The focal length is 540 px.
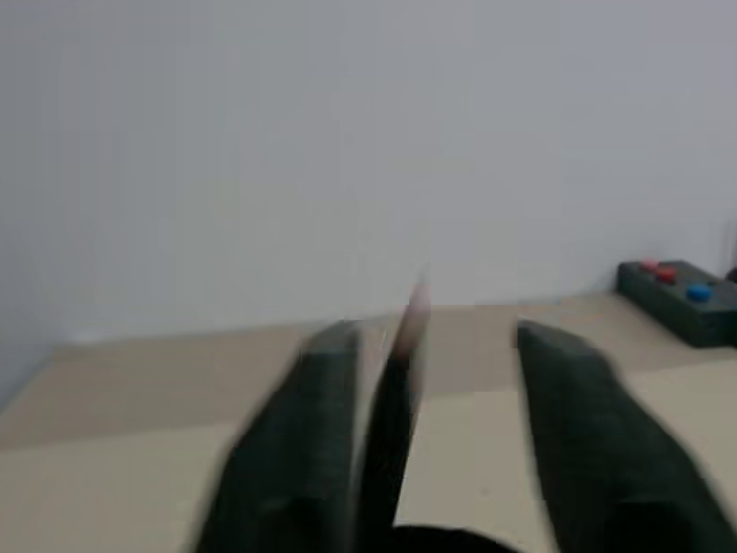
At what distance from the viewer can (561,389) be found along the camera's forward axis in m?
0.075

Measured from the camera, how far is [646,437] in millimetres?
65

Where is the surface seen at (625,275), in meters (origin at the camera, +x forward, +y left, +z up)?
(0.637, -0.315, 0.001)

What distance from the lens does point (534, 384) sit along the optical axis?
8.1 cm

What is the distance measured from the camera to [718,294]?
1.702 ft

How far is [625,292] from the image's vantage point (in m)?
0.634

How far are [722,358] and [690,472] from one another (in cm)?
50.2

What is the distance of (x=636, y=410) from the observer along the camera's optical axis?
0.069 metres

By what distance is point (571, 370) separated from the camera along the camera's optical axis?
0.077m

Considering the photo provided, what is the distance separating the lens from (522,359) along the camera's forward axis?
8.9 centimetres

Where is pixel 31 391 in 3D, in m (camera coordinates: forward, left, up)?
(0.477, 0.298, -0.102)

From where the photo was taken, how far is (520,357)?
0.090 meters

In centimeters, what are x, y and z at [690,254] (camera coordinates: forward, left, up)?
(69.3, -43.3, 3.0)
